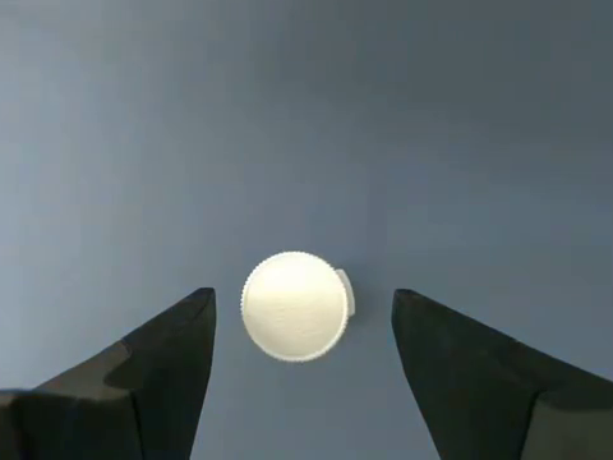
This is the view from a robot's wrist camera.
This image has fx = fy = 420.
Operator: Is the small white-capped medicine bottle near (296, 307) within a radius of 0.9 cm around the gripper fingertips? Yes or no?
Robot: no
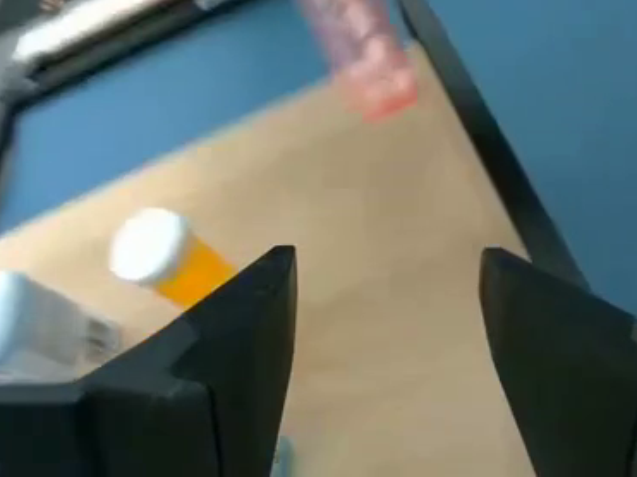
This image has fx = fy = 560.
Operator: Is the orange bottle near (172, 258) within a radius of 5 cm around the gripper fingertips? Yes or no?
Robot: no
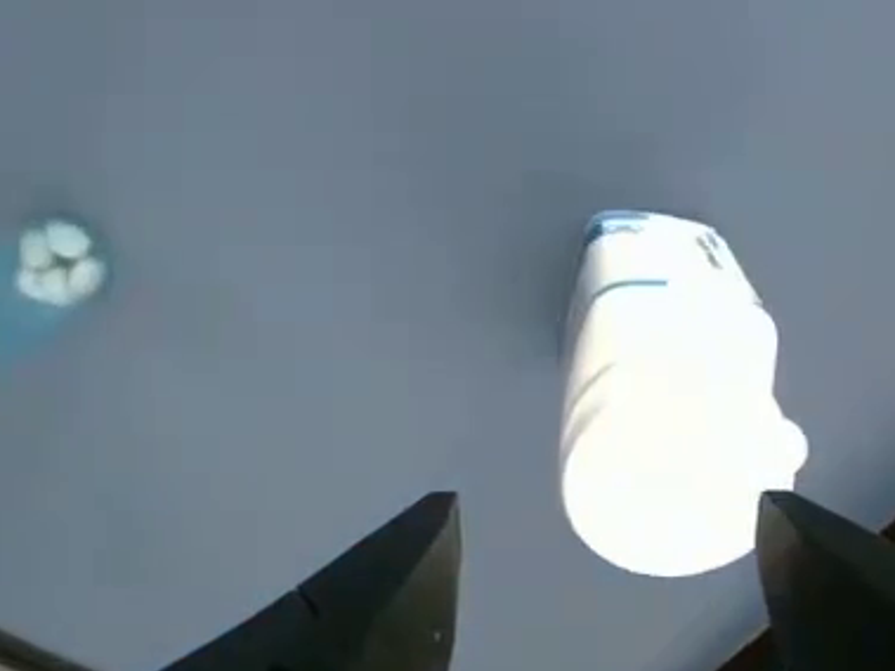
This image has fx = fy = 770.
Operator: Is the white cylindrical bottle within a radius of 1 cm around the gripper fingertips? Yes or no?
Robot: no
